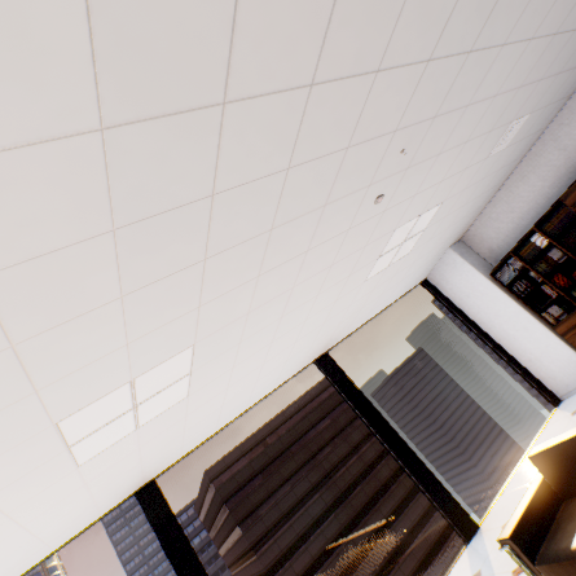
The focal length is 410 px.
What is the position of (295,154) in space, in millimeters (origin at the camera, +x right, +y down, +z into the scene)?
(41, -739, 2204)

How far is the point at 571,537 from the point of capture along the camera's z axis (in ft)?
9.76

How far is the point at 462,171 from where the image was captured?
460 centimetres

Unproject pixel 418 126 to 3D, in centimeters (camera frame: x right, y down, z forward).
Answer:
(97, -121, 297)

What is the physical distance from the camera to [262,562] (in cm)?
5430

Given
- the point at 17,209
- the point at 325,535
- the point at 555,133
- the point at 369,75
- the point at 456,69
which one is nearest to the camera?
the point at 17,209

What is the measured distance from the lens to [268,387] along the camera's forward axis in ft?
19.6

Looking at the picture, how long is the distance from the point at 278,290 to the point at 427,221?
264 cm

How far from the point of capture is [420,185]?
157 inches

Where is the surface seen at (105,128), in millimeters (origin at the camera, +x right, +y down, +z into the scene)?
(-624, -547, 1356)

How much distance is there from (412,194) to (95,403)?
323 centimetres

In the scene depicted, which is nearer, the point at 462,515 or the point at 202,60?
the point at 202,60

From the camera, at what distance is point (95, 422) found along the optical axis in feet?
9.99

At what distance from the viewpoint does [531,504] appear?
341cm

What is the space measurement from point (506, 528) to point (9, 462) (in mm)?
3490

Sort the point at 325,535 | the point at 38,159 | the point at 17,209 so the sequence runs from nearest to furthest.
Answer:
1. the point at 38,159
2. the point at 17,209
3. the point at 325,535

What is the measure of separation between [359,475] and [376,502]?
3824mm

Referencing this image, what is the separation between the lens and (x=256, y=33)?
1450mm

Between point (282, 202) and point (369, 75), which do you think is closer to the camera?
point (369, 75)

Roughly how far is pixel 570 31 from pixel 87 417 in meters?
5.18

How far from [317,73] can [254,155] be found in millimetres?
488

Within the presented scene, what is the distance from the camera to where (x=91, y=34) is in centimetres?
110

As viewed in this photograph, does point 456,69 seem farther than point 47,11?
Yes
